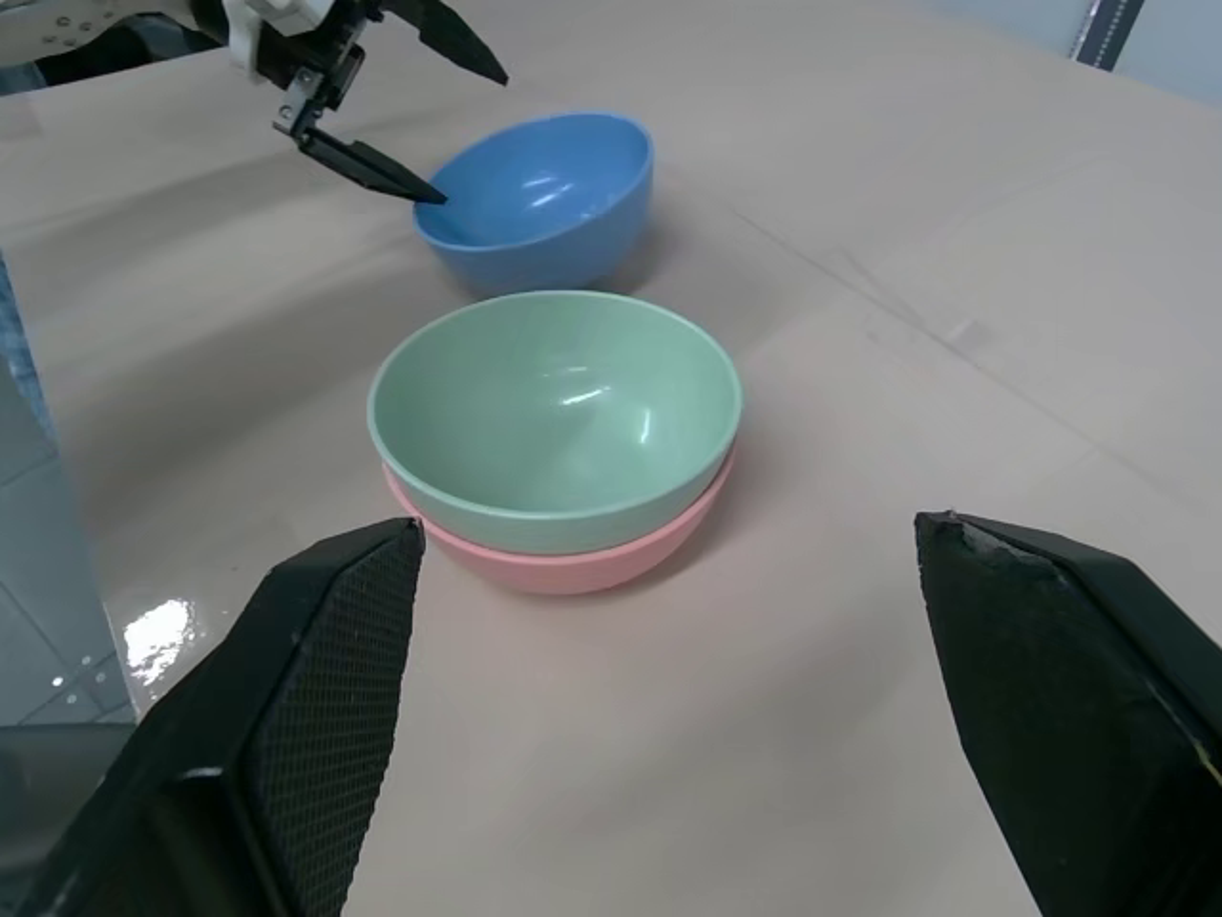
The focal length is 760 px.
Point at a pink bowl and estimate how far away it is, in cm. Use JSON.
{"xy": [545, 574], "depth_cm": 25.1}
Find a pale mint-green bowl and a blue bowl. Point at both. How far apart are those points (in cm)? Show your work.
Pale mint-green bowl: pixel (545, 421), depth: about 33.5 cm
Blue bowl: pixel (545, 211), depth: about 46.3 cm
Offset in the image plane: about 13.6 cm
Depth offset = 46.3 - 33.5 = 12.8 cm
Straight-line distance = sqrt(offset in the image plane^2 + depth offset^2) = sqrt(13.6^2 + 12.8^2) = 18.7 cm
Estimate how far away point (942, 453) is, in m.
0.342
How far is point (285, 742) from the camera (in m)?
0.061
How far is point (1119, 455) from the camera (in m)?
0.341
